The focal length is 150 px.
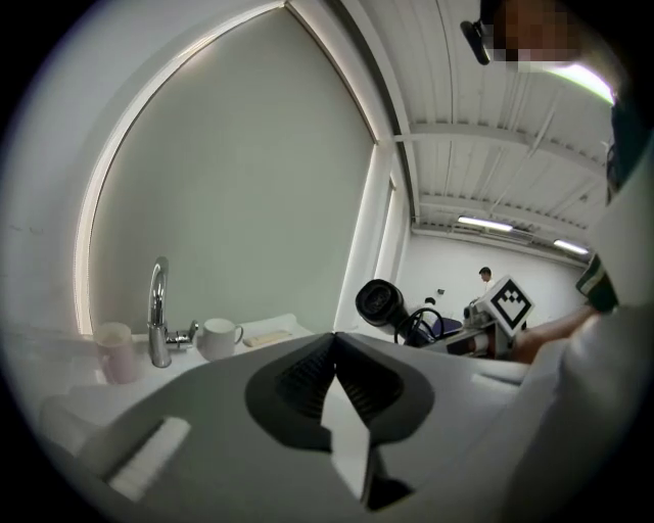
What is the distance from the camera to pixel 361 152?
4.252 feet

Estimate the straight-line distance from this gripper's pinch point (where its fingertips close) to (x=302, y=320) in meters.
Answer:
0.982

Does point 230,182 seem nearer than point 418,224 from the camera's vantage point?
Yes

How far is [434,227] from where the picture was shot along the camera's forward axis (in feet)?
12.046

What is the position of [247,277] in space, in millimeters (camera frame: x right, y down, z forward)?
(-348, 72, 620)

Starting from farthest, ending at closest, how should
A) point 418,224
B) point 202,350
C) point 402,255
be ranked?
1. point 418,224
2. point 402,255
3. point 202,350

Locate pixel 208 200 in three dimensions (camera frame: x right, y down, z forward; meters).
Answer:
(-0.406, -0.205, 0.429)

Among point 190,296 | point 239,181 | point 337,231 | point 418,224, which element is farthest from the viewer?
point 418,224

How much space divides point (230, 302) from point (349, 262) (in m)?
1.098

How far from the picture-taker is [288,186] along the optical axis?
2.344 feet

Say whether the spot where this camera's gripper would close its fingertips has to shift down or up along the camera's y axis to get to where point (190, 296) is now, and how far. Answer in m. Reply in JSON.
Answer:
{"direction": "down", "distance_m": 0.070}

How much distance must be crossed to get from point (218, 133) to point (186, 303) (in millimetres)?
606

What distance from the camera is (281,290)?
80.7 centimetres

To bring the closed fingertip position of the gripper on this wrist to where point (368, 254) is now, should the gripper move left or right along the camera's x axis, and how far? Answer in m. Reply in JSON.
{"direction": "right", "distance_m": 0.360}

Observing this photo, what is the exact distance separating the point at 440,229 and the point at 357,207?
11.611 feet

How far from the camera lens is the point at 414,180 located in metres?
2.170

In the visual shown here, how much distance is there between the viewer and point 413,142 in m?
1.649

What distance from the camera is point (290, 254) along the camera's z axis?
82.0 centimetres

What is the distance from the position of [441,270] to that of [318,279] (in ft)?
13.374

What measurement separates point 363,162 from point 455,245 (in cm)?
386.2

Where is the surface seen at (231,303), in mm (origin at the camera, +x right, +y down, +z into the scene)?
(-399, 179, 564)

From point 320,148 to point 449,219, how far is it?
3.969m

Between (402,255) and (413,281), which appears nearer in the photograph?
(402,255)

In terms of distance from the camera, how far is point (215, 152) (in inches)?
15.64

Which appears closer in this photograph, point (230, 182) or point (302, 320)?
point (230, 182)

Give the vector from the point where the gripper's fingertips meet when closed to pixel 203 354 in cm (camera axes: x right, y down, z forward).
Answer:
(-31.4, 17.9, 17.3)

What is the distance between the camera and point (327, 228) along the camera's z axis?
1.062 meters
